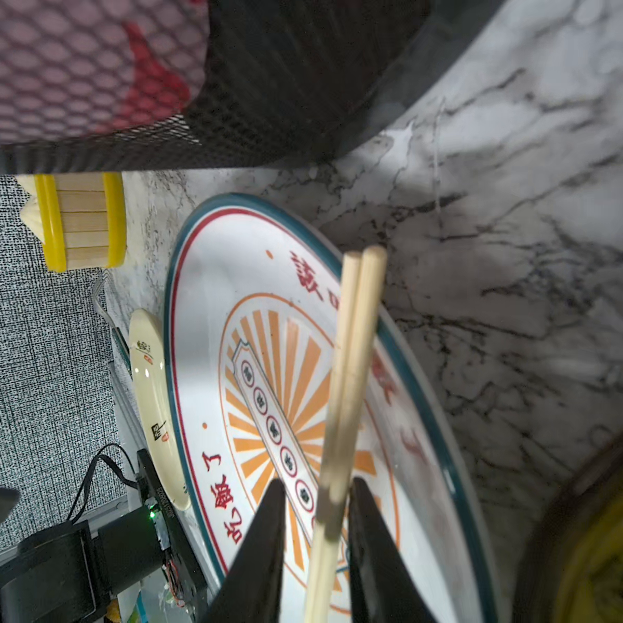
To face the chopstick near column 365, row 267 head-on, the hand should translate one centimetre to the right and six centimetres up.
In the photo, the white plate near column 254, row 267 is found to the left of the gripper.
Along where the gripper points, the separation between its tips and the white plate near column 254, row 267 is seven centimetres.
